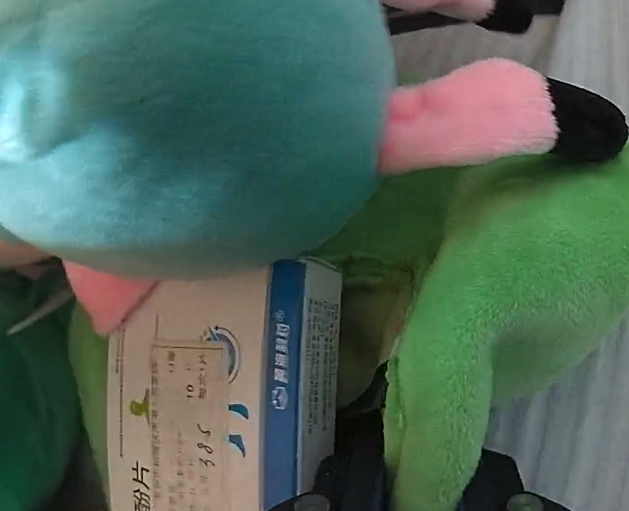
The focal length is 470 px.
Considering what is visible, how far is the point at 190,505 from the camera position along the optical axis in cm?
10.1

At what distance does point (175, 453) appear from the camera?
106 mm

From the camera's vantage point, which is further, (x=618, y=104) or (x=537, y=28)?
(x=537, y=28)

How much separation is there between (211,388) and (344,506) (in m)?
0.042

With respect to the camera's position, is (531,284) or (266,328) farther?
(266,328)

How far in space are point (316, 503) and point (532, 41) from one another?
0.525 ft

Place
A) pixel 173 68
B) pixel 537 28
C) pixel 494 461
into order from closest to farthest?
pixel 173 68 < pixel 494 461 < pixel 537 28

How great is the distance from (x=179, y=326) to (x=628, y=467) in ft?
0.393

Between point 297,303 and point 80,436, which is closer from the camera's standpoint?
point 297,303

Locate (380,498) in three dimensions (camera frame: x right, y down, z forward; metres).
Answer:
(0.011, 0.046, 0.080)

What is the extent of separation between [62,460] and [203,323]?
0.096m

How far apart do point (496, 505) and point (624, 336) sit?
62 millimetres

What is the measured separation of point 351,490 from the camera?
0.080m

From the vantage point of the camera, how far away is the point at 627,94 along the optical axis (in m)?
0.122

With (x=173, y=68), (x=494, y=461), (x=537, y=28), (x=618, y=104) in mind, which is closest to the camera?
(x=173, y=68)

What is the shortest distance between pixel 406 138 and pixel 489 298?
0.108 feet

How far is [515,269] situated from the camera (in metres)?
0.080

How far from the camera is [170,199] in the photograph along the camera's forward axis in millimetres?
72

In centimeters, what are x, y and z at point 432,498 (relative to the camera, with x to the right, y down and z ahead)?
(2.0, 4.5, 7.7)

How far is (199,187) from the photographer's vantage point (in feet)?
0.238

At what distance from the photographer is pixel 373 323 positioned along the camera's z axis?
11.7cm

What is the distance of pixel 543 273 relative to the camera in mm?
78

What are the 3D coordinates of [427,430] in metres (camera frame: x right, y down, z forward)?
(0.020, 0.032, 0.079)
